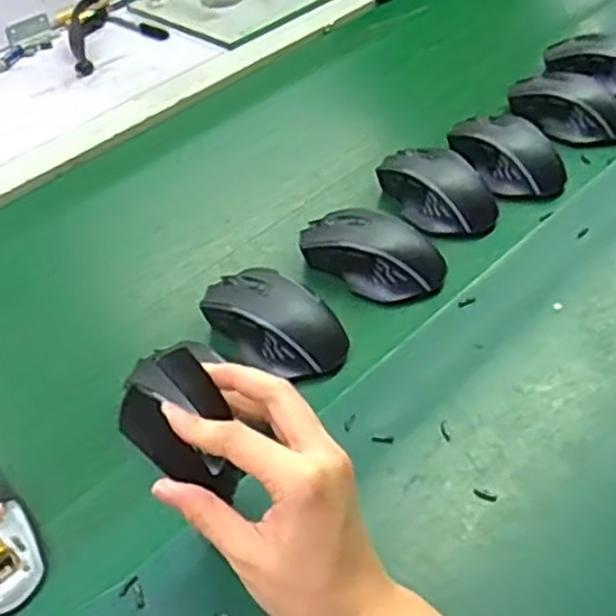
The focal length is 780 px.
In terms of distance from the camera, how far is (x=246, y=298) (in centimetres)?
55.3

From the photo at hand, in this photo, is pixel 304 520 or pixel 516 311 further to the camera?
pixel 516 311

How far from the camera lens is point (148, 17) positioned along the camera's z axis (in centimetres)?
98.8

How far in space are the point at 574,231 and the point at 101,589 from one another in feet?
1.454

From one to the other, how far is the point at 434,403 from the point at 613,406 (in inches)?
4.46

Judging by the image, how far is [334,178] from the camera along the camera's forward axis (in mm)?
720

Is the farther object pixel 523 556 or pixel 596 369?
pixel 596 369

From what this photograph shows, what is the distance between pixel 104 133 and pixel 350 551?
56.9cm

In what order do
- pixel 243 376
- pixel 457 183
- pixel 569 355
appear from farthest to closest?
pixel 457 183
pixel 569 355
pixel 243 376

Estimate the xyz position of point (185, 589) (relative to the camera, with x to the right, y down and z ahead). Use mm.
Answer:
(-68, 156, 426)

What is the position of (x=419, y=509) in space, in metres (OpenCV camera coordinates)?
(0.065, 0.118, 0.457)

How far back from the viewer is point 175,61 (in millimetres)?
891

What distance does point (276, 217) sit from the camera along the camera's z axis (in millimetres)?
679

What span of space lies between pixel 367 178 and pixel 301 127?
0.104 metres

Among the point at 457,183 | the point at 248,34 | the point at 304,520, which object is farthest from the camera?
the point at 248,34

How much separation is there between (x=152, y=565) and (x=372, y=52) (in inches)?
25.39

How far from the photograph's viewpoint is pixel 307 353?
1.759 feet

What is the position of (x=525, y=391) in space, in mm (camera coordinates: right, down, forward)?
(144, 55, 522)

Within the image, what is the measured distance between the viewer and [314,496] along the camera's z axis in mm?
337

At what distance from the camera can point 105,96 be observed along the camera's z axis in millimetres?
838

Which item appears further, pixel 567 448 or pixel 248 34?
pixel 248 34

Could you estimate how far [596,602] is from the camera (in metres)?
0.417

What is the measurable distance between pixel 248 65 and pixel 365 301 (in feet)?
1.336
